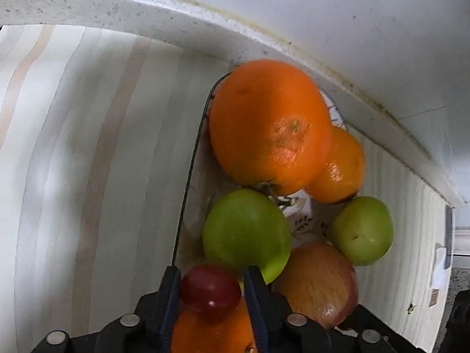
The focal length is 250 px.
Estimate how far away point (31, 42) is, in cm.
12.7
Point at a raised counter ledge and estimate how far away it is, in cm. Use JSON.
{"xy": [167, 18], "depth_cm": 14.1}
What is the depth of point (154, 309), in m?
0.09
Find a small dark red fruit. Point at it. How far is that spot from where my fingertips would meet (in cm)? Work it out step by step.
Where the fingertips would meet: at (210, 271), depth ~ 13.1 cm
Small dark red fruit: at (211, 291), depth ~ 11.2 cm
Forward = object depth - fingertip depth = 11.2 - 13.1 = -1.9 cm
Right of the fingertips ~ 0.1 cm
Down from the fingertips ~ 0.5 cm
Distance = sqrt(forward**2 + right**2 + down**2) = sqrt((-1.9)**2 + 0.1**2 + 0.5**2) = 2.0 cm
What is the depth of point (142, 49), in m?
0.16
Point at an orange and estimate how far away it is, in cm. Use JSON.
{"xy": [215, 351], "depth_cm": 11.7}
